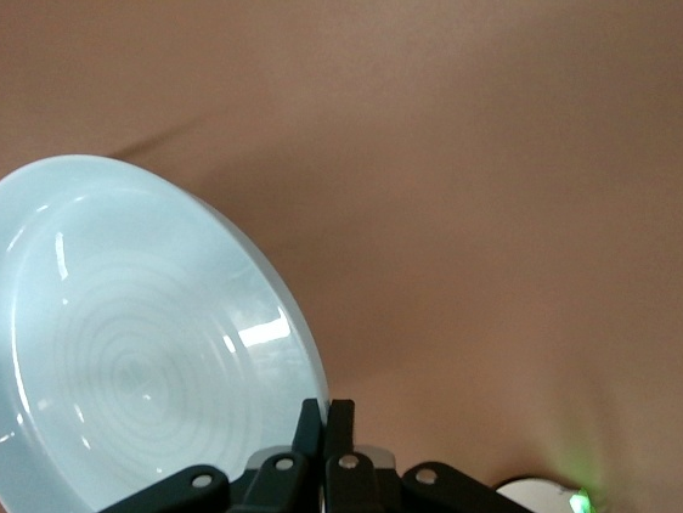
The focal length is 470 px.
Prompt: If you stretched a string from the spot at (649, 354) straight to the spot at (402, 55), how long would it be? Use a full sentence.
Response: distance from the spot at (649, 354) to the spot at (402, 55) is roughly 500 mm

Prompt: what is distance between the spot at (18, 353) and the spot at (43, 1)
Use a full sentence.
Response: The distance of the spot at (18, 353) from the spot at (43, 1) is about 464 mm.

Prompt: Any tilted plate in view? Answer yes or no.
Response: Yes

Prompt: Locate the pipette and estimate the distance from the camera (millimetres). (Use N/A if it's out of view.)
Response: N/A

